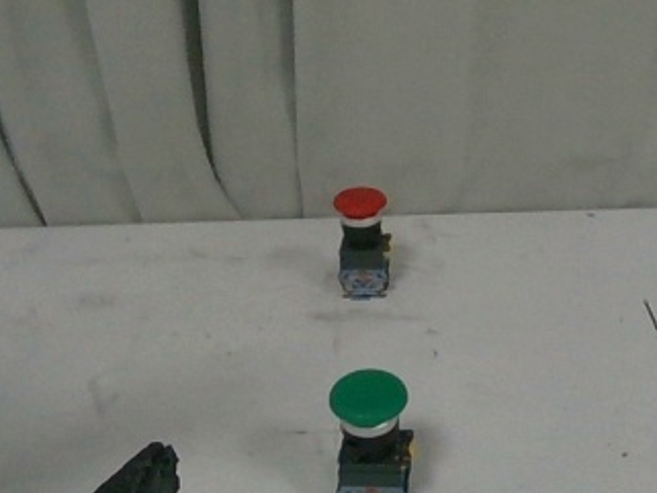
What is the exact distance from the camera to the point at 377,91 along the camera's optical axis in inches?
25.34

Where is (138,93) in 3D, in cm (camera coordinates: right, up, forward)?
(-14.7, 12.0, 65.7)

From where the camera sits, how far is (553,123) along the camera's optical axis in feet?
2.132

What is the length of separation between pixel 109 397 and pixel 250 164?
24.5cm

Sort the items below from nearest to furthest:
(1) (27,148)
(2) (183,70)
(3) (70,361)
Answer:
(3) (70,361) → (2) (183,70) → (1) (27,148)

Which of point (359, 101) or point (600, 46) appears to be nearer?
point (600, 46)

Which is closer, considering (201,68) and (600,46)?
(600,46)

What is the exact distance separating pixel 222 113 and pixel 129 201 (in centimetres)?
12.8

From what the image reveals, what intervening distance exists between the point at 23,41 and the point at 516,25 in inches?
14.66

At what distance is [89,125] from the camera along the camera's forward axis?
0.687 meters

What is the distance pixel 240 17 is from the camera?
619 mm

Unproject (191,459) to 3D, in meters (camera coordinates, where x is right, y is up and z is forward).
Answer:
(-0.079, -0.124, 0.481)

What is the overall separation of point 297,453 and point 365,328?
0.424 feet

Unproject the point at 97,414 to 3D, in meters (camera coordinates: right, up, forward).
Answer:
(-0.144, -0.106, 0.526)

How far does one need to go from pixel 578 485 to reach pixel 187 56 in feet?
1.397

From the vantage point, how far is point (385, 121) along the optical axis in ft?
2.169

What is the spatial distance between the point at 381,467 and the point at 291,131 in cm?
34.7

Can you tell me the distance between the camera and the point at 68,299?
0.647 m

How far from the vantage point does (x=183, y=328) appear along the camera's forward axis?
1.969 feet

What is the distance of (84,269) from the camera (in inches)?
27.03

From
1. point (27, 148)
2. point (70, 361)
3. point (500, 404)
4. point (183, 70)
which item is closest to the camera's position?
point (500, 404)

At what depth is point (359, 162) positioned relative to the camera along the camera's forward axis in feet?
2.264
